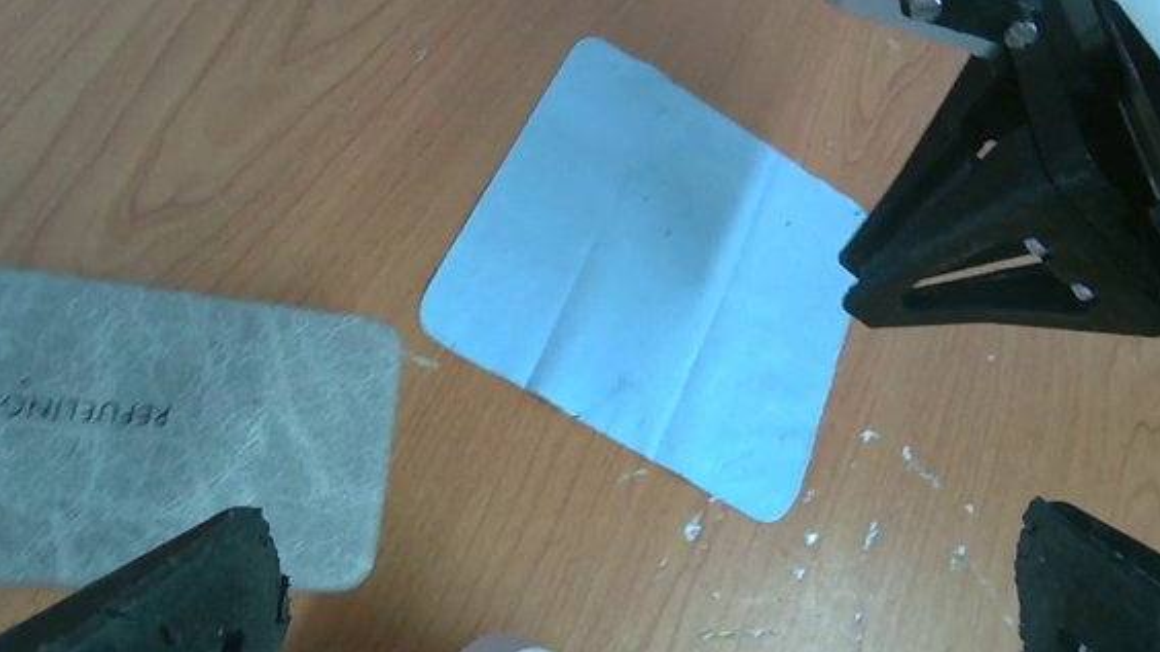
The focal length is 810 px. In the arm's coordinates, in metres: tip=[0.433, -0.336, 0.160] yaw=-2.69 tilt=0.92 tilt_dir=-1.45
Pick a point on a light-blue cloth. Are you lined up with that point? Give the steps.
Light-blue cloth: at (642, 270)
Going straight down, the gripper lands at: (435, 592)
Offset right in the picture ≈ 0.061 m
Offset up in the picture ≈ 0.105 m
Picture right, in the arm's axes = (cos(yaw), sin(yaw)) = (cos(-2.69), sin(-2.69)) = (-0.900, -0.436)
Picture up, in the arm's axes = (-sin(yaw), cos(yaw)) = (0.436, -0.900)
Move = offset right × picture right + offset up × picture up = 0.061 × (-0.900, -0.436) + 0.105 × (0.436, -0.900) = (-0.009, -0.121) m
Goal = tip + move = (0.433, -0.336) + (-0.009, -0.121) = (0.424, -0.457) m
Length of the move = √((-0.009)² + (-0.121)²) = 0.121 m
Lined up (within 0.02 m)? 0.121 ≥ 0.02, so no
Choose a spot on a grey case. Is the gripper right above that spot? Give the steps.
Grey case: at (142, 412)
Going straight down, the gripper lands at: (435, 592)
Offset right in the picture ≈ -0.073 m
Offset up in the picture ≈ 0.034 m
Picture right, in the arm's axes = (cos(yaw), sin(yaw)) = (cos(-2.69), sin(-2.69)) = (-0.900, -0.436)
Picture up, in the arm's axes = (-sin(yaw), cos(yaw)) = (0.436, -0.900)
Move = offset right × picture right + offset up × picture up = -0.073 × (-0.900, -0.436) + 0.034 × (0.436, -0.900) = (0.081, 0.001) m
Goal = tip + move = (0.433, -0.336) + (0.081, 0.001) = (0.514, -0.335) m
Length of the move = √(0.081² + 0.001²) = 0.081 m
Lined up (within 0.02 m)? 0.081 ≥ 0.02, so no
